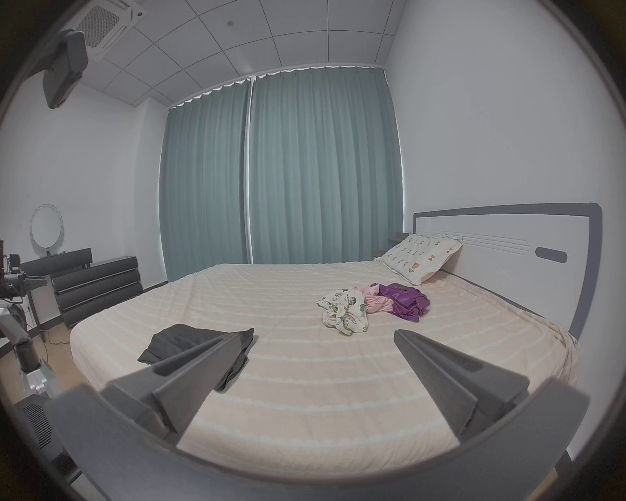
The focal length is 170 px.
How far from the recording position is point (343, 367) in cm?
38.5

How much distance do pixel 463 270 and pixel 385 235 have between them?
108.9 cm

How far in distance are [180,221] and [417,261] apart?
273.3cm

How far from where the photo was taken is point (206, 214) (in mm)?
1928

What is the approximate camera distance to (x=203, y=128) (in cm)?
175.1

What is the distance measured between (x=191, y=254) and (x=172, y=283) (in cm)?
123.3

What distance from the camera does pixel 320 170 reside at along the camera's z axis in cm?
176.7

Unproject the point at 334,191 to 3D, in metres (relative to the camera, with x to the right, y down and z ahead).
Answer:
(0.241, -0.649, 1.793)

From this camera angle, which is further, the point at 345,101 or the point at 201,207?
the point at 201,207

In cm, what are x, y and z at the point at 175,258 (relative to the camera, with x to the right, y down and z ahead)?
(-200.9, 10.8, 204.8)

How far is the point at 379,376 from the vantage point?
33.8 centimetres

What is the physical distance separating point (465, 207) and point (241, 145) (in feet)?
7.536

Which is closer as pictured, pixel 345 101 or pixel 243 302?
pixel 243 302

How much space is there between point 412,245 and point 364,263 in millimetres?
444

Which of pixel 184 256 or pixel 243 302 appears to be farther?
pixel 184 256

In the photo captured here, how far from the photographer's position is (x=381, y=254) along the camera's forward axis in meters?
1.813

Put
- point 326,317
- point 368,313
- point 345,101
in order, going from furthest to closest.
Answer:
point 345,101, point 368,313, point 326,317

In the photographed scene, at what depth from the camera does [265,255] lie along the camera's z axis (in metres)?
1.950

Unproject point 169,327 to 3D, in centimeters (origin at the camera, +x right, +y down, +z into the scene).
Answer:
(-56.9, 30.4, 51.1)

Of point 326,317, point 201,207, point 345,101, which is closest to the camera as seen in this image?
point 326,317

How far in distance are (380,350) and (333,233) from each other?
151.1 cm

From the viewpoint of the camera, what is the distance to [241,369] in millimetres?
370

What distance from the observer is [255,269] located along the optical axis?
1461mm
